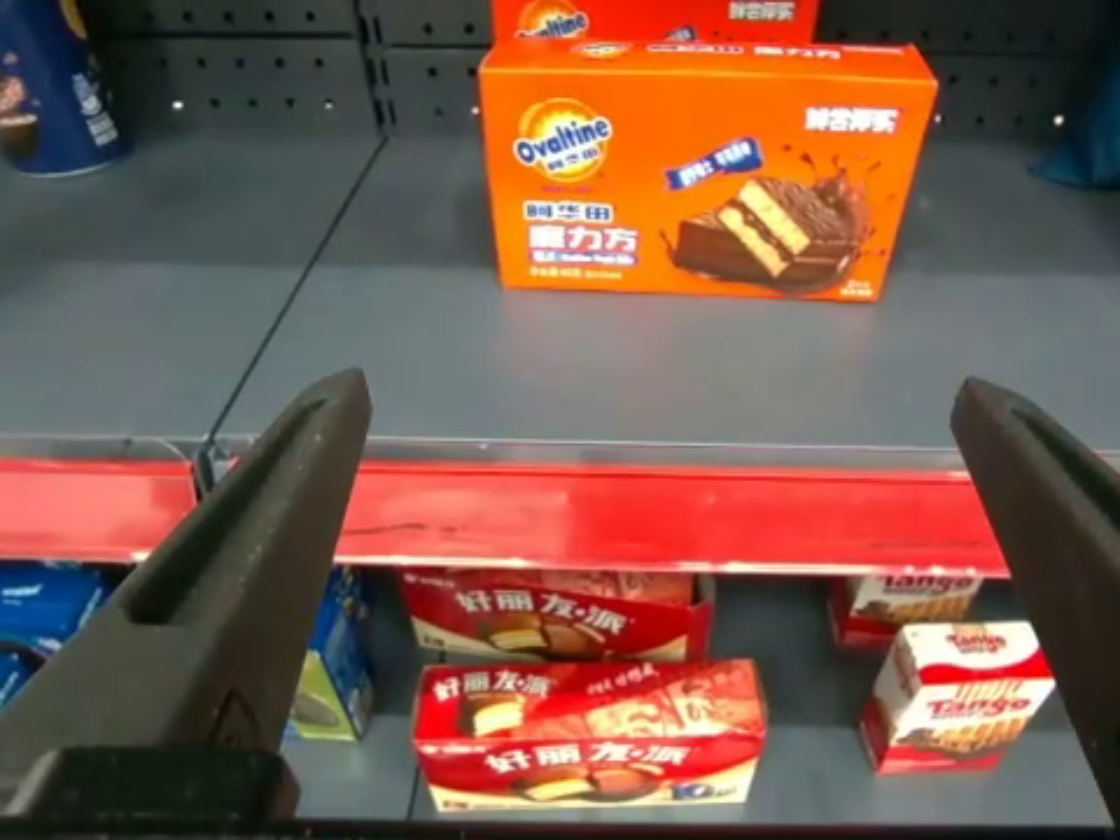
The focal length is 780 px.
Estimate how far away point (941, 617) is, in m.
0.67
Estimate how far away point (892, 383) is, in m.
0.33
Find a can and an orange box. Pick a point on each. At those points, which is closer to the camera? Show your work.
Can: pixel (17, 45), depth ≈ 40.9 cm
Orange box: pixel (701, 164), depth ≈ 32.6 cm
Depths: 32.6 < 40.9
Closer to the camera: orange box
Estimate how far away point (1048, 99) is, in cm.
51.3
